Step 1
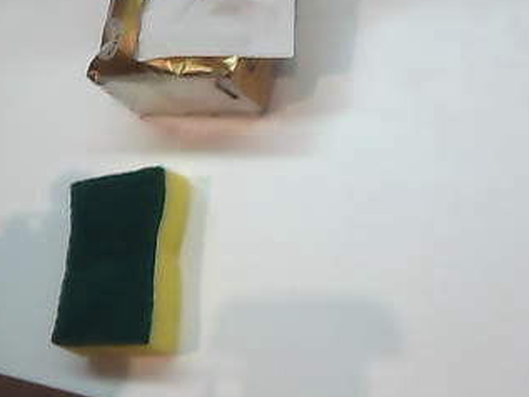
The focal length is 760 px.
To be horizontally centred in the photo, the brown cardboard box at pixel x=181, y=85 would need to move right.
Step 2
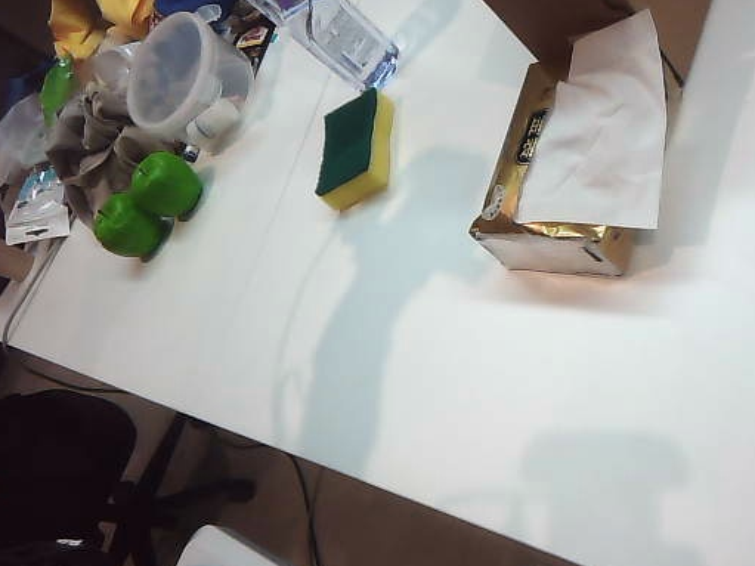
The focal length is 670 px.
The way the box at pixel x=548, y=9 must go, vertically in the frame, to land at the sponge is down.
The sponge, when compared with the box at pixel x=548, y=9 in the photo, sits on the left.
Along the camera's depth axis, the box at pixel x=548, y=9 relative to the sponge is closer.
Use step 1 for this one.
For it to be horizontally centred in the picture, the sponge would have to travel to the right.
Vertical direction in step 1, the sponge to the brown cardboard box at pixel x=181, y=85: up.
